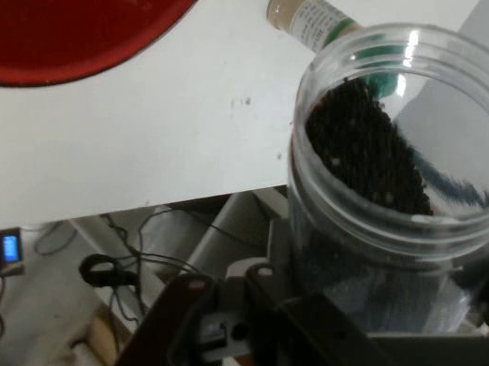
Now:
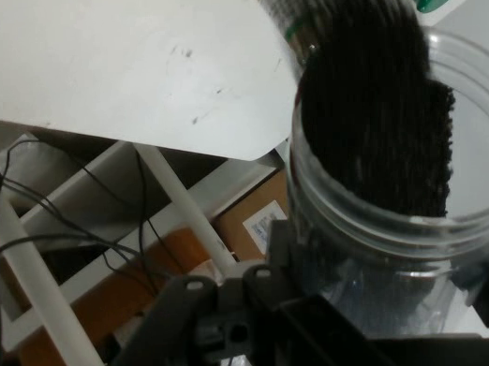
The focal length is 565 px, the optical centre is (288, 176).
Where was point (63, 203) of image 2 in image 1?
[201, 263]
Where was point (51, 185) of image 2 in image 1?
[191, 248]
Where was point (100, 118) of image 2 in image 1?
[191, 183]
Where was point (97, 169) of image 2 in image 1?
[224, 223]
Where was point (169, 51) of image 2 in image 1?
[228, 105]
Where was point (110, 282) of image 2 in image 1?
hidden
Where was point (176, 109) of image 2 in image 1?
[257, 153]
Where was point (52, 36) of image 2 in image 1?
[122, 129]
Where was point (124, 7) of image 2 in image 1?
[173, 83]
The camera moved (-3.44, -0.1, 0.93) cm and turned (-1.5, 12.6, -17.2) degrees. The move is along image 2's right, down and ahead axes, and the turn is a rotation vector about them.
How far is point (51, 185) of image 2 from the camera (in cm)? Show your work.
Match in image 1: (191, 248)
Lens distortion: small
Corrected for the turn = (191, 248) rotated by (1.5, -12.6, 17.2) degrees = (42, 184)
Shift in x = 42 - 51 = -9 px, too small to triangulate
Depth by eye ≈ 142.8 cm
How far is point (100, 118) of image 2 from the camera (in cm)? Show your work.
Match in image 1: (191, 183)
Lens distortion: small
Corrected for the turn = (191, 183) rotated by (1.5, -12.6, 17.2) degrees = (62, 118)
Shift in x = 62 - 100 = -38 px
Pixels from centre = 62 - 288 = -226 px
Depth = (focal length × move right - pixels from centre × move ahead) / shift = (565 × (-3.44) - (-226) × 0.93) / (-38) = (-1943.6 - (-210.18)) / (-38) = -1733.42 / (-38) = 45.6 cm
